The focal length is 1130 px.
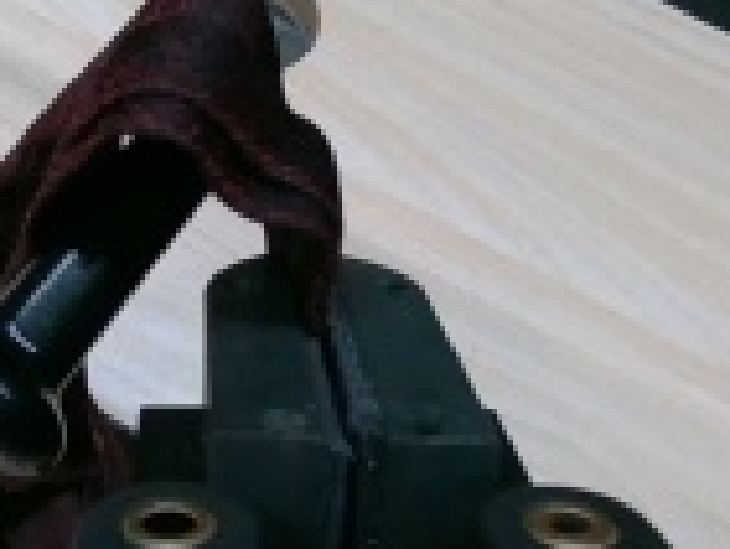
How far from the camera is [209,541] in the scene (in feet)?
0.23

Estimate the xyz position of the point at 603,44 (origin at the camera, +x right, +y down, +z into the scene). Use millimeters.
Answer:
(75, -75, 380)

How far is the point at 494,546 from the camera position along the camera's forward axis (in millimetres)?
72

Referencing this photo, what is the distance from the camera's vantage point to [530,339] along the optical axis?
0.32 m

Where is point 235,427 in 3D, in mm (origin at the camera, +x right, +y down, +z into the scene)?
(-9, 11, 79)

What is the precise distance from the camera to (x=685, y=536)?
304 millimetres

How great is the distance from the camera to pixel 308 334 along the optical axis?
0.10 m

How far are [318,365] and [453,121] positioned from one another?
26.5 cm

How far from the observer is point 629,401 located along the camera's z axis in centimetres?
31.8

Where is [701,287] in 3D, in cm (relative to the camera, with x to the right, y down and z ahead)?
(9.6, 0.4, 34.3)

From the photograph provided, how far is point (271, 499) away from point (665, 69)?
329 millimetres

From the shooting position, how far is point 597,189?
35.0 cm

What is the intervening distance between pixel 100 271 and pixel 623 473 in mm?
259

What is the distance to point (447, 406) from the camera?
0.08 meters

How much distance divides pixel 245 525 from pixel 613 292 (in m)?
0.27

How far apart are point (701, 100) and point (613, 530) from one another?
1.068 ft

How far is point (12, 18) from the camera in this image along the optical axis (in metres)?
0.33
